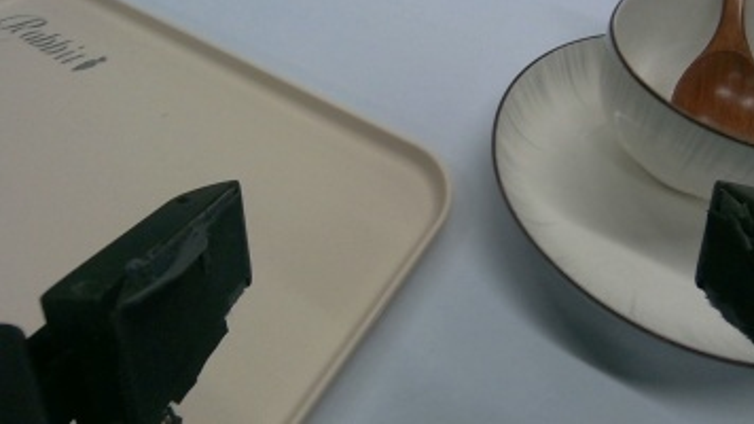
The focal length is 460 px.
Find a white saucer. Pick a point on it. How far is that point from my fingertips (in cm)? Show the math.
Where the fingertips would meet: pixel (467, 196), depth: about 11.2 cm
White saucer: pixel (611, 225), depth: about 21.3 cm
Ahead = object depth - fingertip depth = 21.3 - 11.2 = 10.1 cm
Right of the fingertips: about 7.4 cm
Down from the fingertips: about 2.0 cm
Straight-line distance = sqrt(ahead^2 + right^2 + down^2) = sqrt(10.1^2 + 7.4^2 + 2.0^2) = 12.7 cm
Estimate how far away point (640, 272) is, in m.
0.198
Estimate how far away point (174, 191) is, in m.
0.231
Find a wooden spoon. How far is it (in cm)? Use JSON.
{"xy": [721, 94], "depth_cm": 20.2}
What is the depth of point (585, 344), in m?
0.187
